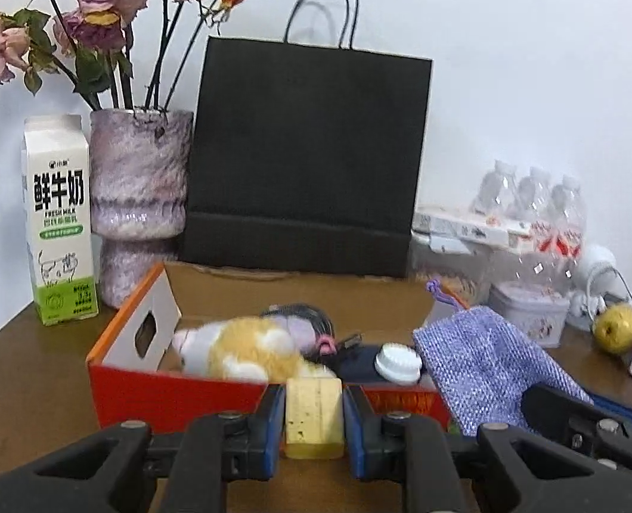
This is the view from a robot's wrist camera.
Is the black bag located at [310, 162] in excess of 90 centimeters from the lens?
(a) No
(b) Yes
a
So how far away from us is the red box located at [174, 395] in this picture?
(a) 14.4 centimeters
(b) 26.7 centimeters
b
How much distance separates the camera from the table located at [8, 395]?
(a) 48.9 centimeters
(b) 78.0 centimeters
(c) 30.7 centimeters
c
Figure out the depth difference between the vase located at [139, 175] and the closer block located at [313, 412]
(a) 15.3 centimeters
(b) 31.1 centimeters
b
